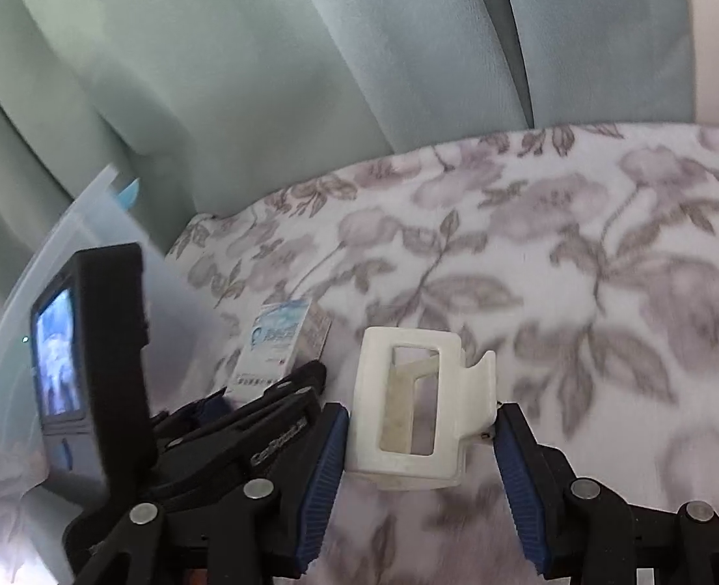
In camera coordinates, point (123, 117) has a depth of 0.330 metres.
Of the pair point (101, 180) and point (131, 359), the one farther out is point (101, 180).
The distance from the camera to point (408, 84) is 0.248 metres.
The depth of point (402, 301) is 0.234 metres.
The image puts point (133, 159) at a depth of 0.389 metres.
